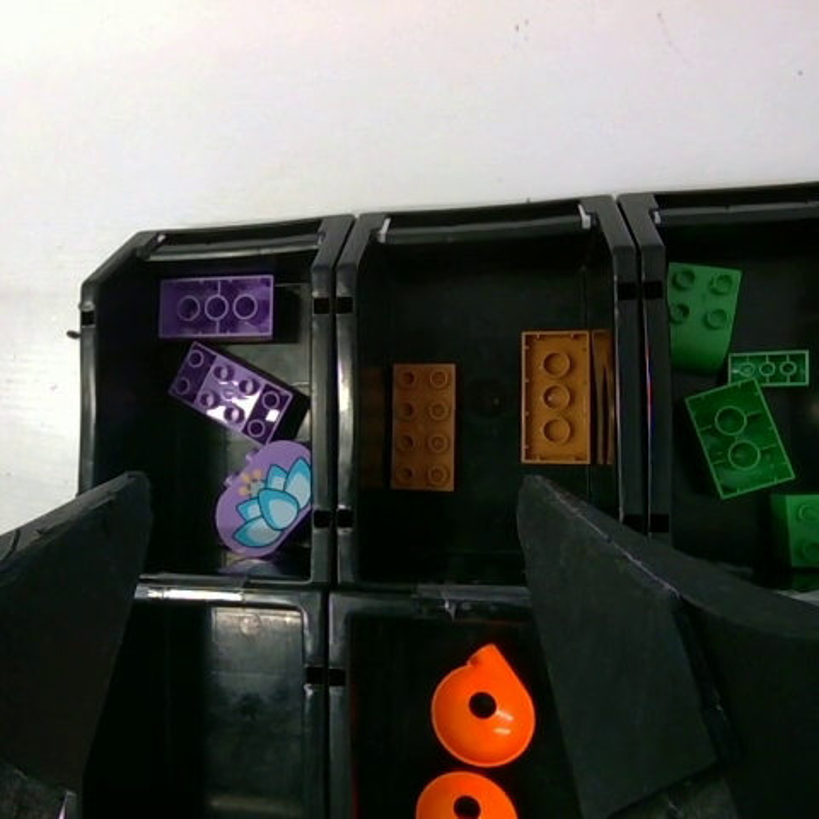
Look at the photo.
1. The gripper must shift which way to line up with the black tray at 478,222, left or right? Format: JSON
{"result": "right"}
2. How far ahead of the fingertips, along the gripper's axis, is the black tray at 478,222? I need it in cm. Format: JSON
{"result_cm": 18.9}
